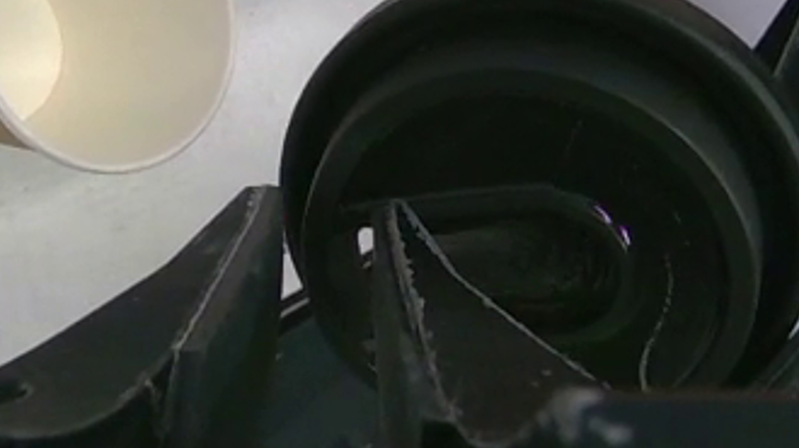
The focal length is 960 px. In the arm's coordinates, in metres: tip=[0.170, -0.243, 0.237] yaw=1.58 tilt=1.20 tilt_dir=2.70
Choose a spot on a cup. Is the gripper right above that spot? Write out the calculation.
Cup: pixel (66, 35)
Where the gripper would land: (323, 209)
Gap right in the picture ≈ 0.079 m (measured parallel to the ground, though from here the point appears left of the landing spot)
Gap up in the picture ≈ 0.063 m
Picture right, in the arm's axes = (cos(yaw), sin(yaw)) = (cos(1.58), sin(1.58)) = (-0.009, 1.000)
Picture up, in the arm's axes = (-sin(yaw), cos(yaw)) = (-1.000, -0.009)
Move = gap right * picture right + gap up * picture up = 0.079 * (-0.009, 1.000) + 0.063 * (-1.000, -0.009) = (-0.064, 0.078) m
Goal = tip + move = (0.170, -0.243) + (-0.064, 0.078) = (0.106, -0.165) m
Length of the move = sqrt((-0.064)^2 + 0.078^2) = 0.101 m
Lined up (within 0.02 m)? 0.101 >= 0.02, so no
